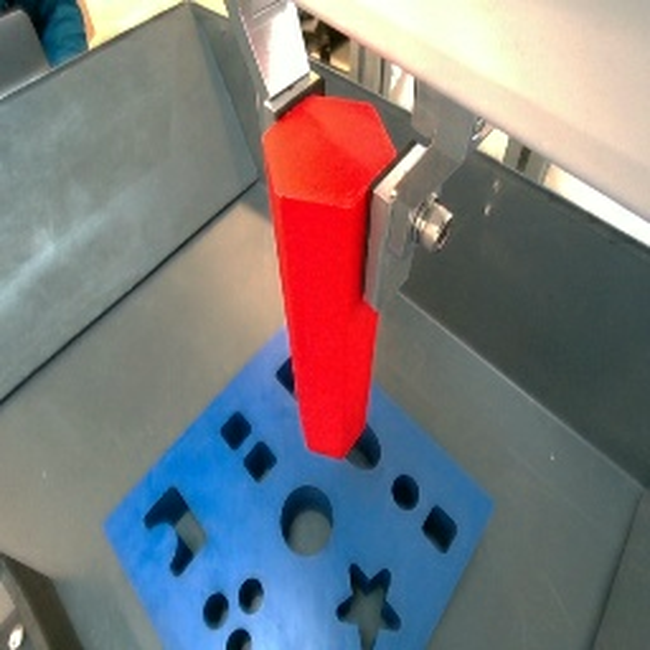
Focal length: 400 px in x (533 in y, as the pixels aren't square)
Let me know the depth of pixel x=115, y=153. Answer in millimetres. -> 466 mm.
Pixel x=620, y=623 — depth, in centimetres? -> 29.3 cm.
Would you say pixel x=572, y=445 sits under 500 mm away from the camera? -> Yes.
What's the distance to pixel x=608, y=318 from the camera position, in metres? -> 0.316 m.
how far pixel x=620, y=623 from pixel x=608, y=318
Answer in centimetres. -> 17.2 cm.
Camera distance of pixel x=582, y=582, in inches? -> 13.0 in.
